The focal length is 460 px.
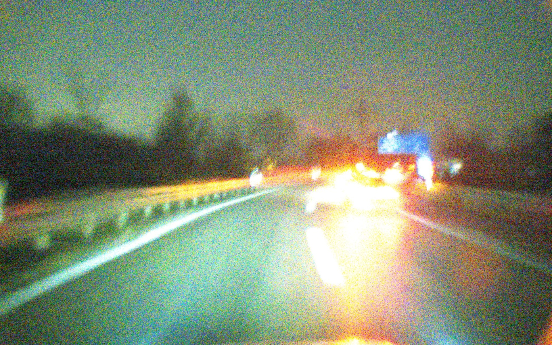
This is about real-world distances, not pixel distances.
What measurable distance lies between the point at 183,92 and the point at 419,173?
23093 mm

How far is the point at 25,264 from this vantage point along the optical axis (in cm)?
717

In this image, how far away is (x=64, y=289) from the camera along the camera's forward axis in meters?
5.86

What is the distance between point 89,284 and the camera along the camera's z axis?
6.15m

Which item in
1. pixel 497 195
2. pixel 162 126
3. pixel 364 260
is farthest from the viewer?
pixel 162 126

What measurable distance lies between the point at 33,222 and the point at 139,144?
22282 millimetres

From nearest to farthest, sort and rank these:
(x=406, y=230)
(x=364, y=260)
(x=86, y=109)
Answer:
(x=364, y=260) → (x=406, y=230) → (x=86, y=109)

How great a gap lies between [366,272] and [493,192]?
16.1 m

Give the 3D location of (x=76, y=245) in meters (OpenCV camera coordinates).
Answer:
(-3.98, 1.41, 9.07)

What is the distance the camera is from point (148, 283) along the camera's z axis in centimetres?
627

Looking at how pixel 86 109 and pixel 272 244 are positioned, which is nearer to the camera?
pixel 272 244

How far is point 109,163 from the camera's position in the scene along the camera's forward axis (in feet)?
92.6

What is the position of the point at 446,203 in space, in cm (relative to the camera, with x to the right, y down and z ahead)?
(909, 178, 2535)

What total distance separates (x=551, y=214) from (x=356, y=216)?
6.35 meters

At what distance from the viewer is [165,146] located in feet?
100

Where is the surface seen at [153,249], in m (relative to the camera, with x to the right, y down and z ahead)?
(-2.45, 1.47, 8.98)

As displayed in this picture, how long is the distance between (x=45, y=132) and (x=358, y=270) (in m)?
22.1

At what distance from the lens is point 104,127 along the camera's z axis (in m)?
29.4

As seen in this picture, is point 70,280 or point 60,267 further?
point 60,267

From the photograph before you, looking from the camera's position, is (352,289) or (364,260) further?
(364,260)

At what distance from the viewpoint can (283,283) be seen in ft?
21.5

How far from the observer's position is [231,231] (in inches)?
465

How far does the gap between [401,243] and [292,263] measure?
11.9 ft
